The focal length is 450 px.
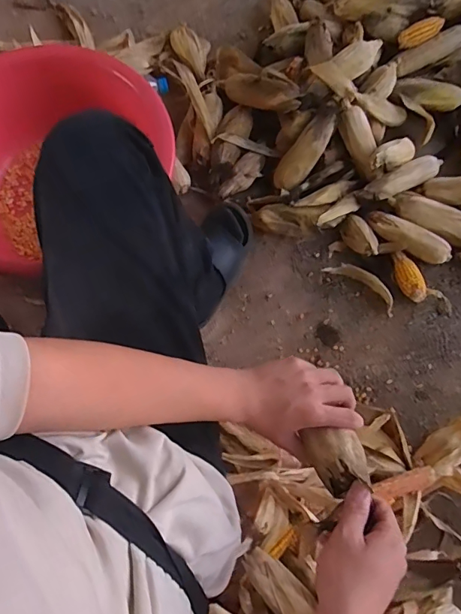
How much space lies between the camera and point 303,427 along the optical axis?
0.48 meters

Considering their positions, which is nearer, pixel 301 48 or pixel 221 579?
pixel 221 579

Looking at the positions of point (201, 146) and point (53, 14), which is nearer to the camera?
point (201, 146)

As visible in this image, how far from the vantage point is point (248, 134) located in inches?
42.25

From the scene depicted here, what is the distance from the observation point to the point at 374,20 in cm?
108.2

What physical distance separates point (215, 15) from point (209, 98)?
35.1 centimetres

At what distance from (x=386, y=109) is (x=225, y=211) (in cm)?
48.4

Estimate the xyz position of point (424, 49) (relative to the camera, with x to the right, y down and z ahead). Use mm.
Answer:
(474, -628, 1101)

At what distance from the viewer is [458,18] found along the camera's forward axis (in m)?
1.09

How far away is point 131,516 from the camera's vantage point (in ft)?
1.20

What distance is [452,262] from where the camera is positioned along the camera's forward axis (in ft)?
3.37

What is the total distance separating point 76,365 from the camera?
37.0 cm

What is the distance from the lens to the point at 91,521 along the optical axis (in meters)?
0.34

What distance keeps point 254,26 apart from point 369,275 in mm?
765

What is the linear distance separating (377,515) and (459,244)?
77.9cm

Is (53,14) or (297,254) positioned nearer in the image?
(297,254)

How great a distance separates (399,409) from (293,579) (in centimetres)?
41.0

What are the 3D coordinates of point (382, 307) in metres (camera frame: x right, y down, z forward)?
(0.339, 0.001, 1.006)

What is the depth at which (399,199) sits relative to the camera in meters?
1.04

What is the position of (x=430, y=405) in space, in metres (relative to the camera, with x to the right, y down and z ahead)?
(0.421, 0.208, 0.948)

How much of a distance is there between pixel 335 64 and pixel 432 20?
0.31 meters

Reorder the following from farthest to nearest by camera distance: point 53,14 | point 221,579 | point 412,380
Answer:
point 53,14 → point 412,380 → point 221,579

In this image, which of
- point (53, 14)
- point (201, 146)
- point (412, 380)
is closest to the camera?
point (412, 380)
